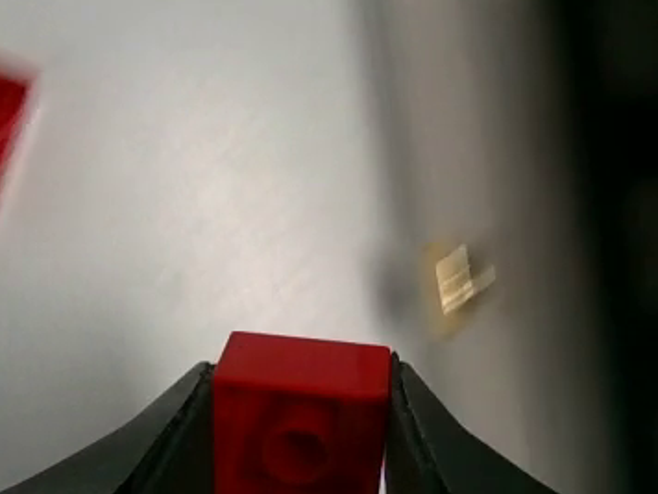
[request] What is the distance between the camera and the point at column 200, row 128? [cm] Leave out the unit.
[reply] 28.7
[request] i need the depth for the point at column 47, row 82
[cm] Leave out the unit.
[reply] 27.4
[request] From where this photo was taken, how far away is the point at column 111, row 481? [cm] Leave out the unit.
[reply] 8.3
[request] Measure the straight-line distance from the point at column 365, row 178 to the point at column 111, row 481. [cm] Leave out the unit.
[reply] 23.1
[request] What distance is the point at column 26, row 30 from the camera at? [cm] Leave out the unit.
[reply] 27.3
[request] From where this photo was taken, how far away is the point at column 365, row 178? [cm] Leave out the unit.
[reply] 30.4
[request] What's the depth of the point at column 644, row 191 in this frame? [cm] Leave out the unit.
[reply] 32.4
[request] Please report the distance between the lens and the point at column 355, row 49. [cm] Leave out the unit.
[reply] 30.6
